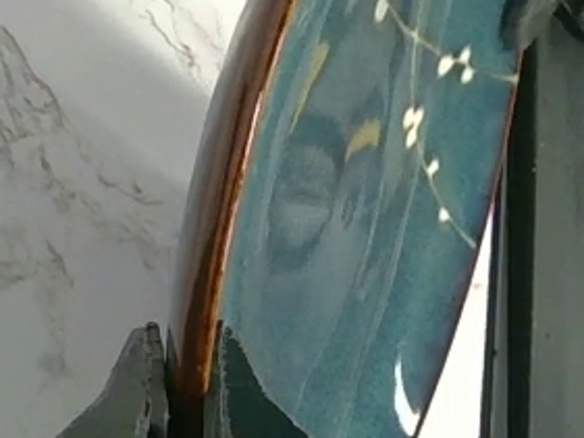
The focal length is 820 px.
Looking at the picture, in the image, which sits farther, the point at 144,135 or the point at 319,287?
the point at 144,135

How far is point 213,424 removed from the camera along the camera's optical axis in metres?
0.097

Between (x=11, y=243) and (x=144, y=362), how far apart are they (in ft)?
0.356

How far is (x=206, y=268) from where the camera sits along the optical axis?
111 millimetres

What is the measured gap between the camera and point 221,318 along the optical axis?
116 millimetres

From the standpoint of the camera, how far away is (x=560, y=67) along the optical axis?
0.554 m

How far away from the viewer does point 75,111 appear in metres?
0.242

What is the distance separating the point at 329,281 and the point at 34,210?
8.9 cm

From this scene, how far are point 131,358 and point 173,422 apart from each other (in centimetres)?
2.7

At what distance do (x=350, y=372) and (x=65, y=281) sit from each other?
0.270 feet

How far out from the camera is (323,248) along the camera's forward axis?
17.8 centimetres

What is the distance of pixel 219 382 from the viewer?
11.0 centimetres

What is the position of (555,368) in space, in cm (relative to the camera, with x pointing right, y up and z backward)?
(13.3, -7.7, -42.9)

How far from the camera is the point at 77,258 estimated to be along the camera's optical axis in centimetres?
22.7

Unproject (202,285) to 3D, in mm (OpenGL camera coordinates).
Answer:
(-12, -9, -112)

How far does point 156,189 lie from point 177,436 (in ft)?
0.566

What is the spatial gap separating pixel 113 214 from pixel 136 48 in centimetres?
6.2

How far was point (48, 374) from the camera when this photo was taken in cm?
21.0

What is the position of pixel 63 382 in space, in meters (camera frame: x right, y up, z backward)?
(-0.061, -0.044, -0.212)
